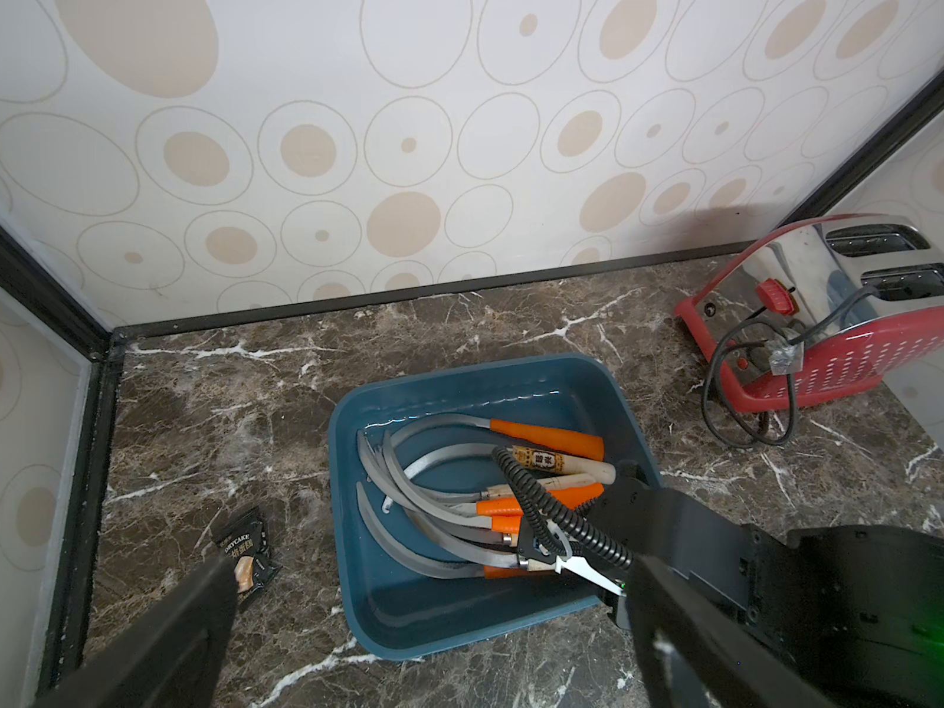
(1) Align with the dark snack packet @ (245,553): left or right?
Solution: Left
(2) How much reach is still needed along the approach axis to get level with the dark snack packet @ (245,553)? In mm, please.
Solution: ~211 millimetres
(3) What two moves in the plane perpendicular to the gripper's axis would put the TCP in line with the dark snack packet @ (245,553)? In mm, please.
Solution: Left 189 millimetres, down 264 millimetres
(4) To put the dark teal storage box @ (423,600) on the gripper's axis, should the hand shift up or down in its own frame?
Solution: Down
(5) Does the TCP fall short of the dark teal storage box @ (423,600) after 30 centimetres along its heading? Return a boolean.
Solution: False
